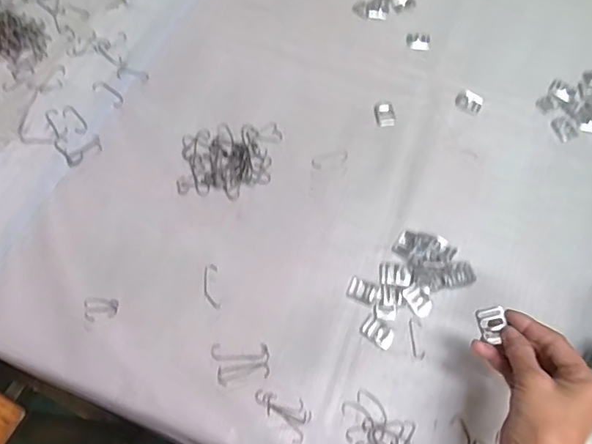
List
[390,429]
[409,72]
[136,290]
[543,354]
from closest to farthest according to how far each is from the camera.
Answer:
1. [543,354]
2. [390,429]
3. [136,290]
4. [409,72]

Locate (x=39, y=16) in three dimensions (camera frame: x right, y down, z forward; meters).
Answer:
(-0.347, -0.277, 0.653)

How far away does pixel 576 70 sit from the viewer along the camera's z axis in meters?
0.63

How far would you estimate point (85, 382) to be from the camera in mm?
453

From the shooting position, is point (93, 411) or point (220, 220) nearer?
point (220, 220)

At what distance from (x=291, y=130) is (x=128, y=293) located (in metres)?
0.26

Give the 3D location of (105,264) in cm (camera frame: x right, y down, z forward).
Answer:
(-19.5, 4.4, 49.7)

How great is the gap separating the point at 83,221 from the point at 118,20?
12.13 inches

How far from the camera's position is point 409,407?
0.45 meters

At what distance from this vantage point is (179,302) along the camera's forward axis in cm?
48.3

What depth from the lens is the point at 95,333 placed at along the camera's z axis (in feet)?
1.54

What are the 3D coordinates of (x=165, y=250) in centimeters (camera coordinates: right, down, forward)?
(-13.6, 3.0, 50.4)

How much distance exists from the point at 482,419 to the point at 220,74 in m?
0.48

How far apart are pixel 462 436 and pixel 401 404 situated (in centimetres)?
5.9

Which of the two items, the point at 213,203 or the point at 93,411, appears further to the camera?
the point at 93,411

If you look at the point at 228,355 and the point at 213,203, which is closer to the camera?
the point at 228,355

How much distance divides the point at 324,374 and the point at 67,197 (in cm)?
33.3

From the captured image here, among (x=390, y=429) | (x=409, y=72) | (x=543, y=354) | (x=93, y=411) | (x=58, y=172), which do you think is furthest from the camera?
(x=93, y=411)

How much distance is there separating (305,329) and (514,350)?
188 mm

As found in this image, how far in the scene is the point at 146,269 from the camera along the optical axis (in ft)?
1.62

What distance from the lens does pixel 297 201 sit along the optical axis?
53.9 cm

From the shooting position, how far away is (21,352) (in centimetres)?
46.1

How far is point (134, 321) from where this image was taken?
47.5cm
